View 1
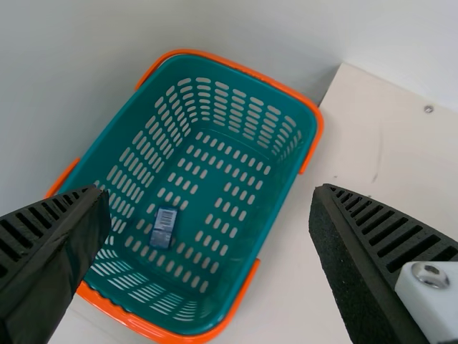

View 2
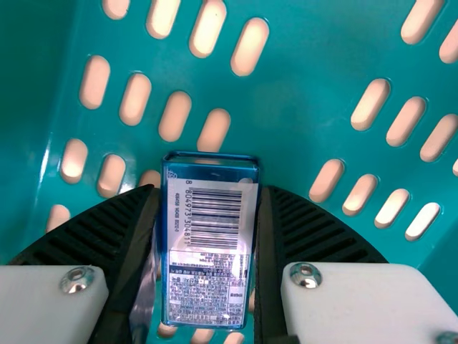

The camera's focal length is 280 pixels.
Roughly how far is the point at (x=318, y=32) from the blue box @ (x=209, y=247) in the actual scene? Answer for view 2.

9.7 centimetres

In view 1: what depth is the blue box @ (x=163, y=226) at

51.1 centimetres

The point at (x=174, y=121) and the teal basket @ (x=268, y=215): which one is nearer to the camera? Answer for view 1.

the teal basket @ (x=268, y=215)

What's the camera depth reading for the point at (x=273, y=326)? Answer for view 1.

35.6 centimetres

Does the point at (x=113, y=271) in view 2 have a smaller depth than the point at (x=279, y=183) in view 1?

yes

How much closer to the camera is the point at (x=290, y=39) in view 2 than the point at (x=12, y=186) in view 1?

39.6 centimetres

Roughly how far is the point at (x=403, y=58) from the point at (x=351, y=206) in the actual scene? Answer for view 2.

6.7 centimetres

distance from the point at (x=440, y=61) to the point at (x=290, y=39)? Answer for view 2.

6.2 centimetres

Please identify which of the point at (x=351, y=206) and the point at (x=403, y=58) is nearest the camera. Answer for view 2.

the point at (x=403, y=58)

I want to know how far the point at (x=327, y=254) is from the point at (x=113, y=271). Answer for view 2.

6.1 centimetres

